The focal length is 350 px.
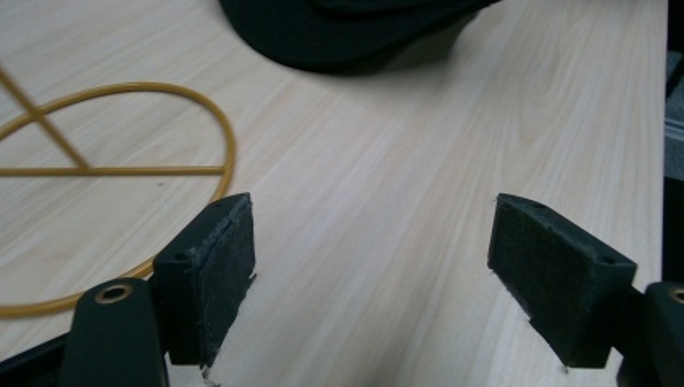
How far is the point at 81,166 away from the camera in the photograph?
0.631 ft

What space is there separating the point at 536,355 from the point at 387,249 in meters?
0.07

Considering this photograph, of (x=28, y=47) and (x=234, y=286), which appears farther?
(x=28, y=47)

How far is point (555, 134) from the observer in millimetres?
210

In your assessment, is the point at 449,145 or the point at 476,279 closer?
the point at 476,279

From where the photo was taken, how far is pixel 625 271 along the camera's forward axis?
0.07 metres

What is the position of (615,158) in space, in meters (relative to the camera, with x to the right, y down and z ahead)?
(0.155, -0.020, 0.197)

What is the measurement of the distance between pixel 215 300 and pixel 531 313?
0.07 metres

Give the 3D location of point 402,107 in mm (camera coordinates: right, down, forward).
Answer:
(39, -56, 227)

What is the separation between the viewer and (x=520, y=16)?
298mm

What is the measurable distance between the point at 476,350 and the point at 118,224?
6.94 inches

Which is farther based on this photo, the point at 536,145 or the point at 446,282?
the point at 536,145

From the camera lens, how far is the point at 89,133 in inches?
8.59

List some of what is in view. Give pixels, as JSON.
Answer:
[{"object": "ring", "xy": [121, 173]}]

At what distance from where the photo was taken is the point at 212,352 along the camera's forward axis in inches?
2.83

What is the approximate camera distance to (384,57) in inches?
10.32

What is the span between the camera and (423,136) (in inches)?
8.28

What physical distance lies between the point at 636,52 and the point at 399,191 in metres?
0.23
